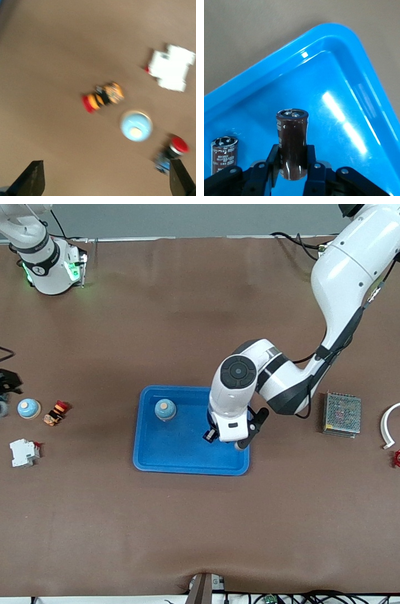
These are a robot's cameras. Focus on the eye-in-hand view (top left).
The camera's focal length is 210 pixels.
how far do the fingers have to go forward to get to the red push button at (172, 153)
Tell me briefly.
25.5 centimeters forward.
The red push button at (172, 153), left or right of the fingertips, and how much? Tell me briefly.
Close to 11.7 centimeters to the right.
